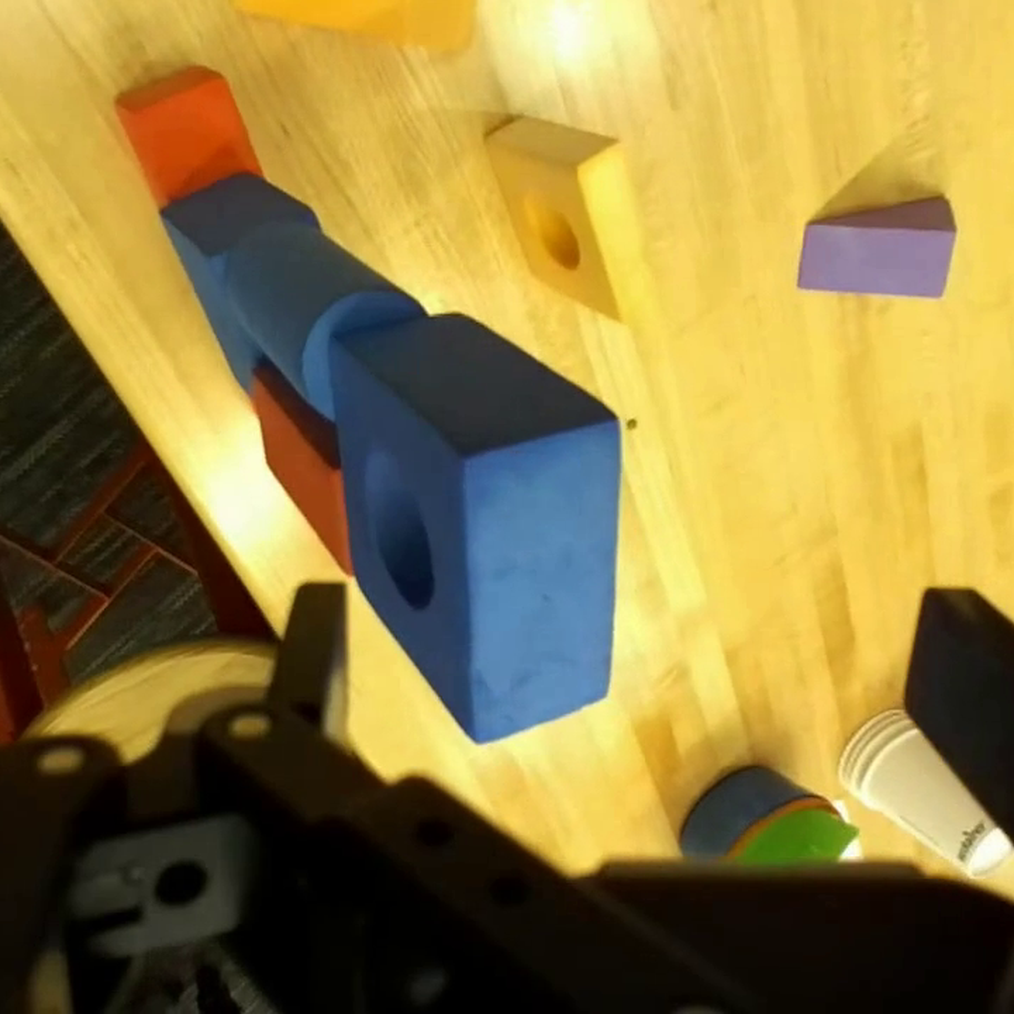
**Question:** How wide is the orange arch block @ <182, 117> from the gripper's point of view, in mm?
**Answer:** Approximately 40 millimetres.

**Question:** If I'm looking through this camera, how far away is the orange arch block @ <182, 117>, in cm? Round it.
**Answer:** About 36 centimetres.

